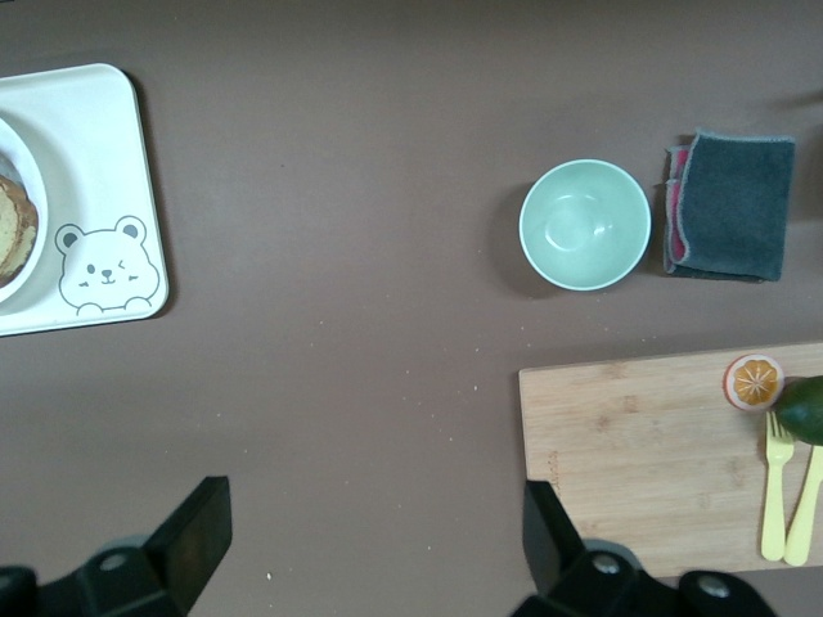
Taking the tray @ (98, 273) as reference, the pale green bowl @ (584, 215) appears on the right side in the photo.
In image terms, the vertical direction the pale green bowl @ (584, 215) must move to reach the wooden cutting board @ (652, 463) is down.
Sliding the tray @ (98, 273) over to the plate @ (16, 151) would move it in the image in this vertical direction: up.
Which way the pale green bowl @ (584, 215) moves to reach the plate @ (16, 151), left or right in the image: left.
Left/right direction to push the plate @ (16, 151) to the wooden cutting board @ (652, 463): right.
